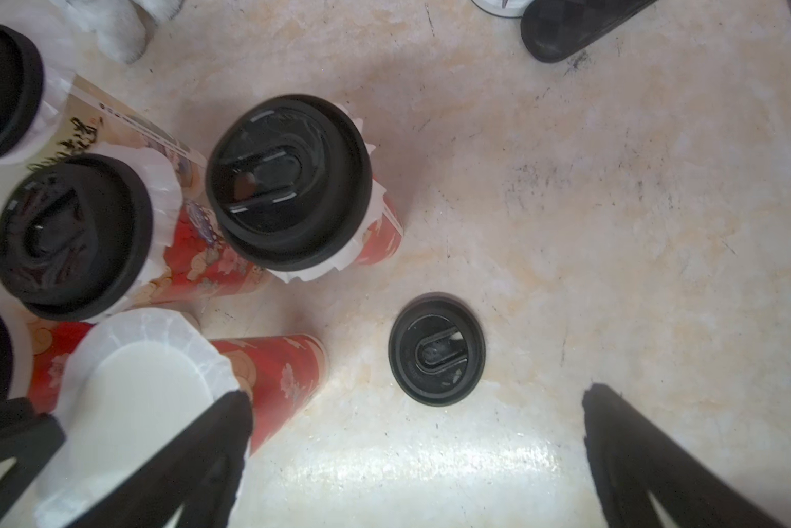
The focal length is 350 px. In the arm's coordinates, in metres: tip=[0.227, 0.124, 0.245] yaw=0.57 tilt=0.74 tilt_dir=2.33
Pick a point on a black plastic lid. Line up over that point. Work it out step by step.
Black plastic lid: pixel (435, 338)
Where the gripper would land: (458, 350)
Gap right in the image ≈ -0.020 m
Gap up in the image ≈ 0.009 m
Image right, in the arm's axes = (cos(yaw), sin(yaw)) = (cos(0.57), sin(0.57)) = (0.842, 0.540)
Image up, in the arm's axes = (-sin(yaw), cos(yaw)) = (-0.540, 0.842)
Move = gap right · image right + gap up · image up = -0.020 · (0.842, 0.540) + 0.009 · (-0.540, 0.842) = (-0.022, -0.003) m
Goal = tip + move = (0.227, 0.124) + (-0.022, -0.003) = (0.205, 0.121) m
Distance to move = √((-0.022)² + (-0.003)²) = 0.022 m
Lined up before the move (within 0.02 m)? 0.022 ≥ 0.02, so no
